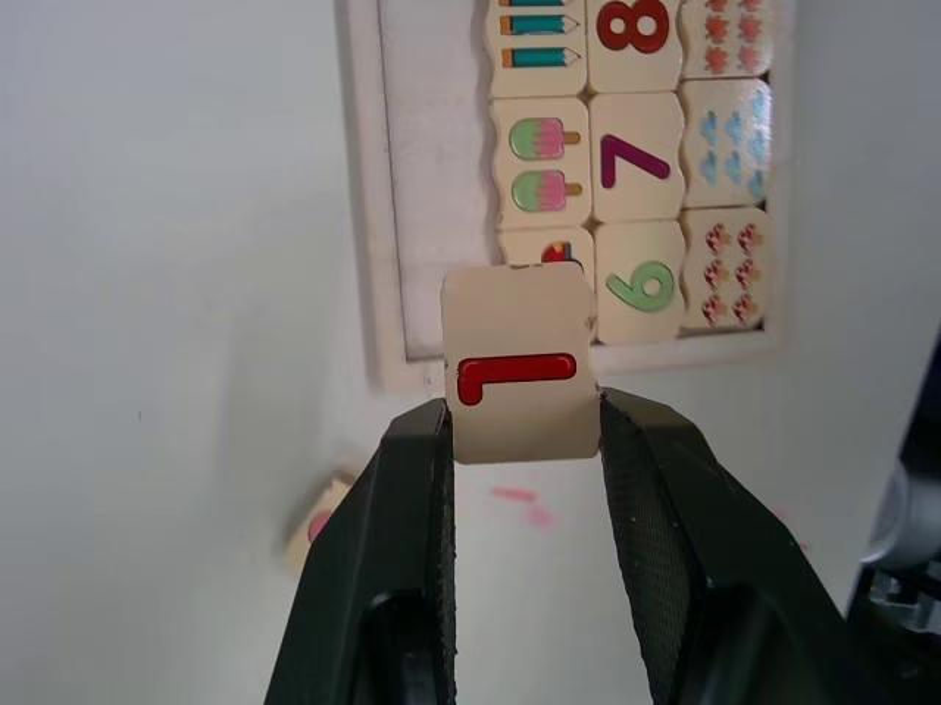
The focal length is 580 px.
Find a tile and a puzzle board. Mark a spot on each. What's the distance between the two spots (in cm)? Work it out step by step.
Tile: at (638, 256), depth ~ 17.1 cm
Puzzle board: at (446, 143), depth ~ 15.9 cm
Difference across the image ~ 6.4 cm
Depth difference = 17.1 - 15.9 = 1.2 cm
Straight-line distance = sqrt(difference across the image**2 + depth difference**2) = sqrt(6.4**2 + 1.2**2) = 6.5 cm
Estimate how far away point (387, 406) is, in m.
0.17
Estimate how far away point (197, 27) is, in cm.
14.7
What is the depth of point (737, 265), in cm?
17.6
